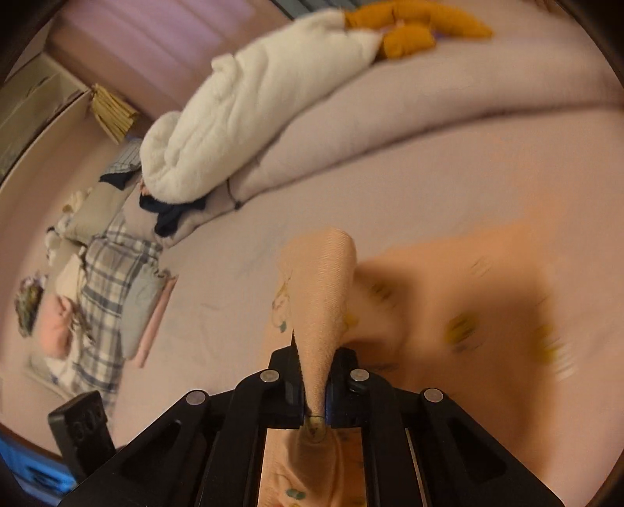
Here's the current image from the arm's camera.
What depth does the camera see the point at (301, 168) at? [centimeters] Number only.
34.5
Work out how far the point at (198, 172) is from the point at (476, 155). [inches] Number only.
16.5
